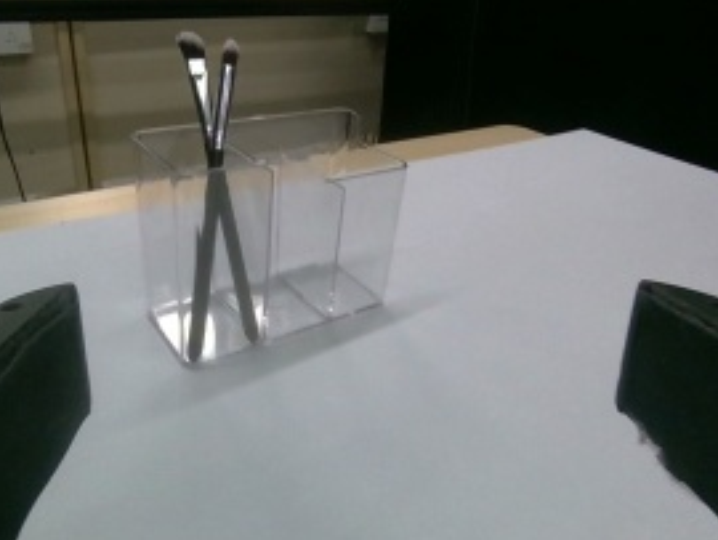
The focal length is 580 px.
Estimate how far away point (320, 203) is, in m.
0.273
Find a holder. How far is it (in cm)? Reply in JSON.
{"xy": [293, 208], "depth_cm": 26.5}
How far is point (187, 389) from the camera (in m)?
0.268
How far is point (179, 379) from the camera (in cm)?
27.4
